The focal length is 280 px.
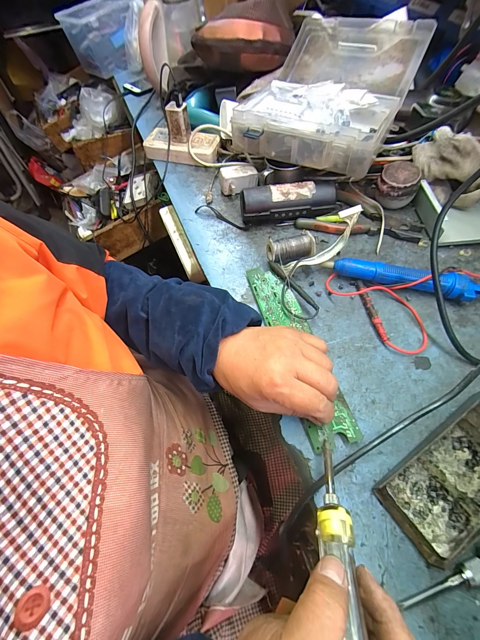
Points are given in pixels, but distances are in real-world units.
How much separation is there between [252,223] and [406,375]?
316 mm

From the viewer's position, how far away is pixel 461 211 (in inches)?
18.02

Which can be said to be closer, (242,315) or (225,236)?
(242,315)

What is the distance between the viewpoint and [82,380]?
19.9 cm

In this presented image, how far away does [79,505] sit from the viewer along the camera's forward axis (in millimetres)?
176

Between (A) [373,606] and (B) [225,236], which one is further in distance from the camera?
(B) [225,236]

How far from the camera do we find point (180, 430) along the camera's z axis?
321mm

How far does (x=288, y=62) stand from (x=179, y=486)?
73.8cm

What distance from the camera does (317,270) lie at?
412mm

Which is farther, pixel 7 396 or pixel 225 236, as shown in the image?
pixel 225 236

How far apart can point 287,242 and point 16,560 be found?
1.281ft

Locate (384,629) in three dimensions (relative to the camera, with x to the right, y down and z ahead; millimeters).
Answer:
(84, 181, 161)

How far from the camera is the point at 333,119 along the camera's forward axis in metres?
0.406

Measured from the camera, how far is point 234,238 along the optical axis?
1.488ft

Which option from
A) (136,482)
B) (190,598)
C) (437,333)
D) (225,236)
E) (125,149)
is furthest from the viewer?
(125,149)

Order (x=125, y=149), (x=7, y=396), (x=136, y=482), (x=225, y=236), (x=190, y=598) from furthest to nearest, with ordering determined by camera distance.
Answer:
1. (x=125, y=149)
2. (x=225, y=236)
3. (x=190, y=598)
4. (x=136, y=482)
5. (x=7, y=396)

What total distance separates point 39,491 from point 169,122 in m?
0.594

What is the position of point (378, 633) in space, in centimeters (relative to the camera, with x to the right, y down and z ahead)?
(8.2, 18.4, 16.2)

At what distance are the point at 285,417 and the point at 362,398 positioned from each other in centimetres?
9.1

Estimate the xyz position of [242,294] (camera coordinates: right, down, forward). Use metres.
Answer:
(0.004, -0.036, 0.395)

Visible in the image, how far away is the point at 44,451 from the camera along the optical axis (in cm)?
16.7

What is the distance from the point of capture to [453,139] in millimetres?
410

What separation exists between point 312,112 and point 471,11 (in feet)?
1.091
